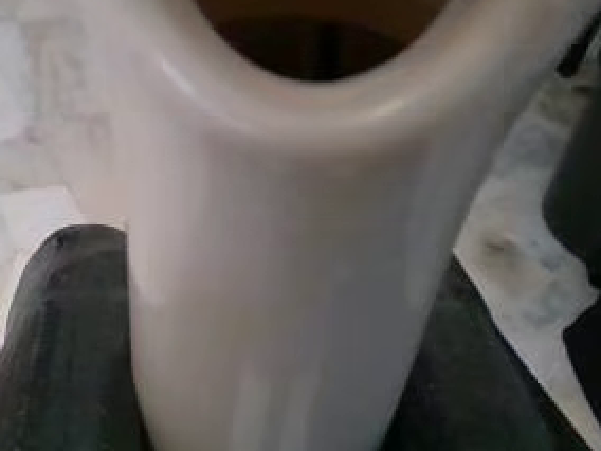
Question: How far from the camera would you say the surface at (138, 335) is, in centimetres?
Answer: About 6.1 centimetres.

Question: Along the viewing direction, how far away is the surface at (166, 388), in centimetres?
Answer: About 6.1 centimetres.

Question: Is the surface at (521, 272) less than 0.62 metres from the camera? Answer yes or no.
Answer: No.

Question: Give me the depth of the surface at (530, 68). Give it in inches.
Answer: About 2.2 inches.

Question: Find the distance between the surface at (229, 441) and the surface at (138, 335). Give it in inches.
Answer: About 0.4 inches.

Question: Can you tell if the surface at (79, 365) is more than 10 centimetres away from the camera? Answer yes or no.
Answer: No.

